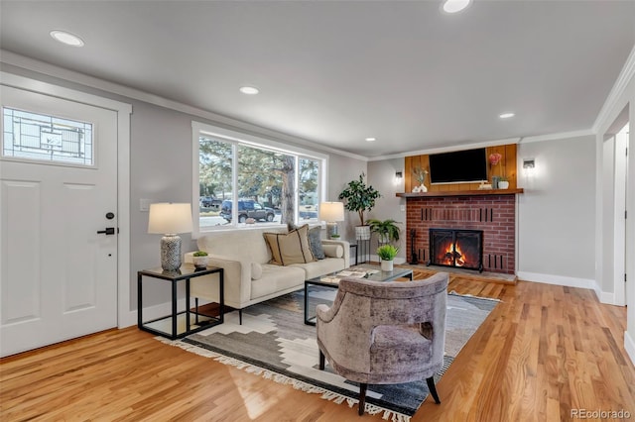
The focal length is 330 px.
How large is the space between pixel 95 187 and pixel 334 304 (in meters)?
2.50

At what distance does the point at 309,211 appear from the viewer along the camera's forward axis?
5797 millimetres

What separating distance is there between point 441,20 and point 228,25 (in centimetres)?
130

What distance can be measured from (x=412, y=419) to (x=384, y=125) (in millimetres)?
3502

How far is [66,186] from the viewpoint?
283 cm

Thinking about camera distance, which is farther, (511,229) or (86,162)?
(511,229)

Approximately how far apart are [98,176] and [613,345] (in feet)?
15.5

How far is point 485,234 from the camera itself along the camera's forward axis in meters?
5.60

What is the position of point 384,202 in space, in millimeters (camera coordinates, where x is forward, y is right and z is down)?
(6816, 1383, -174)

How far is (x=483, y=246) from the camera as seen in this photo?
221 inches

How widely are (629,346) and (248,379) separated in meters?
2.93

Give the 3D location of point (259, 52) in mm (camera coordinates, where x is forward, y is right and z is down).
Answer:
(2396, -421, -1156)

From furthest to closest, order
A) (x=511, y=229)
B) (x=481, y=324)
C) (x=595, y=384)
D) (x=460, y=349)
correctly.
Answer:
(x=511, y=229), (x=481, y=324), (x=460, y=349), (x=595, y=384)

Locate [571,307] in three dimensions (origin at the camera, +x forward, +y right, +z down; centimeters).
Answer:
(382, 295, 112)

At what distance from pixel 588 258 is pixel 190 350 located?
5345 millimetres

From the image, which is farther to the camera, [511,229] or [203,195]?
[511,229]

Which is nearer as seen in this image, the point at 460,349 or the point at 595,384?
the point at 595,384

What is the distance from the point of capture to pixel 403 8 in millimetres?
1863

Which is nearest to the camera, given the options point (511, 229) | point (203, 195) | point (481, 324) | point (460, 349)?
point (460, 349)

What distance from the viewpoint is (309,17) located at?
6.44ft

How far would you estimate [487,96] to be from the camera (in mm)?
3314

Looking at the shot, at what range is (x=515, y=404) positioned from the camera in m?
1.94

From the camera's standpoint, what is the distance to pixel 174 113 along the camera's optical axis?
3.58m
